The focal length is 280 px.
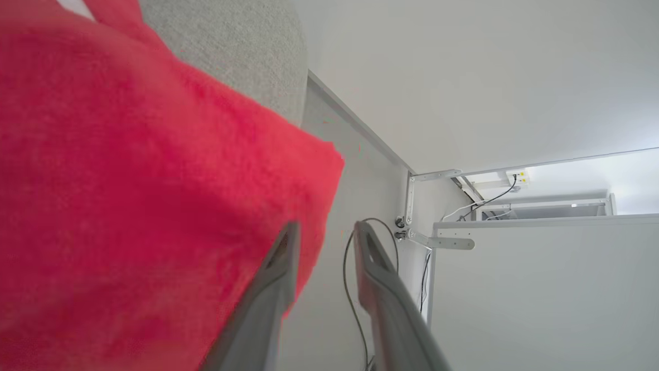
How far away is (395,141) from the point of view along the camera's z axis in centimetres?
89.1

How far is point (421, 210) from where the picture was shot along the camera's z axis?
1.16 metres

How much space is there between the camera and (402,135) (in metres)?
0.85

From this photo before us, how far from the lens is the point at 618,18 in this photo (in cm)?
40.9

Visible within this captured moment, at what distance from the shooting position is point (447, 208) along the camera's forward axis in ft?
4.52

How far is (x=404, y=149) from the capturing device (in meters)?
0.93

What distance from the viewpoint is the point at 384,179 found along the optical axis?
100.6 cm

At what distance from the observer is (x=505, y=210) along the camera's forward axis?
147.6cm
